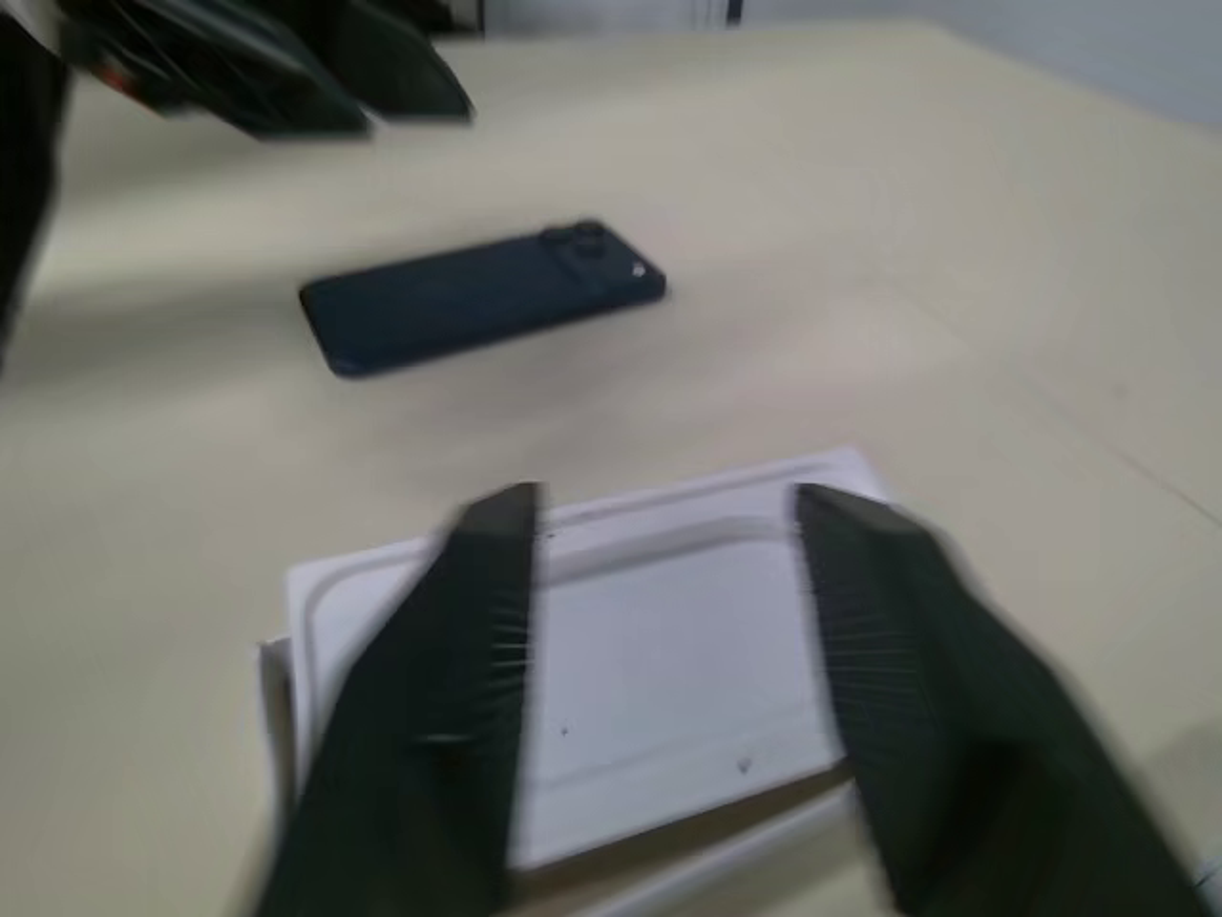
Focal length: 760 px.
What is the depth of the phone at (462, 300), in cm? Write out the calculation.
Actual size ≈ 15.0 cm
Endpoints: (314, 334), (646, 260)
Size in pixels = √((646 - 314)² + (334 - 260)²) = 340 px
Depth = focal length × actual size / size in pixels = 760 × 15.0 / 340 = 33.5 cm
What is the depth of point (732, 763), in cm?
16.9
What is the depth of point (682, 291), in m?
0.34
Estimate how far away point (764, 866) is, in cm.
15.4
